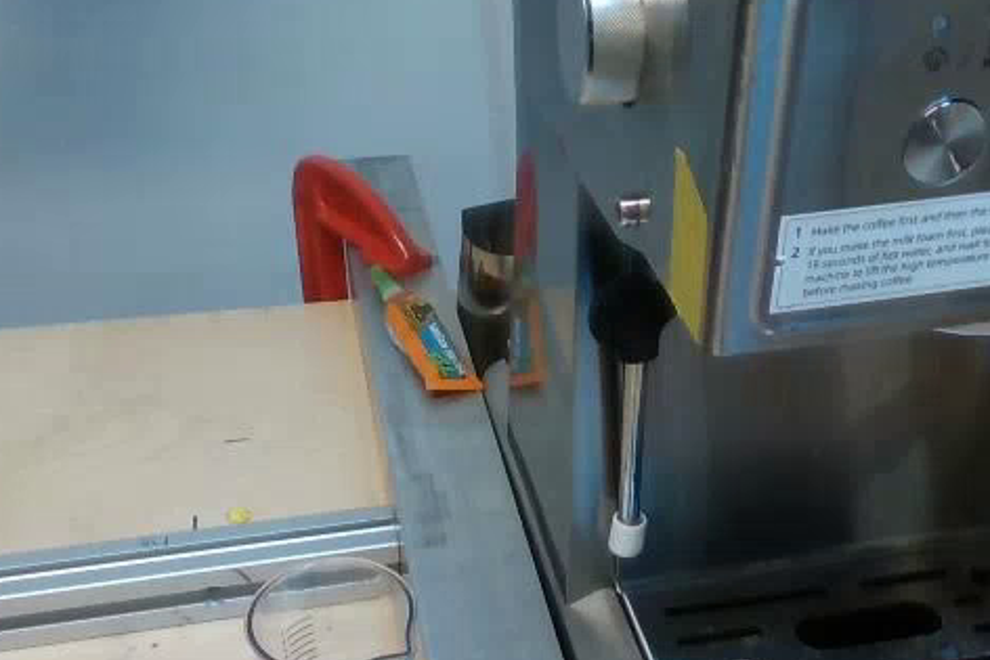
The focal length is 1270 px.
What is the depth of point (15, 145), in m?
1.154
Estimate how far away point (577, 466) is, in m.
0.458
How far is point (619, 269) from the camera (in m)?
0.406
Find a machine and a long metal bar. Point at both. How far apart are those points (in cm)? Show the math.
Machine: pixel (844, 443), depth ≈ 47.1 cm
Long metal bar: pixel (143, 583), depth ≈ 53.2 cm
Offset across the image ≈ 28.2 cm
Depth offset = 53.2 − 47.1 = 6.1 cm
Distance = √(offset across the image² + depth offset²) = √(28.2² + 6.1²) = 28.9 cm
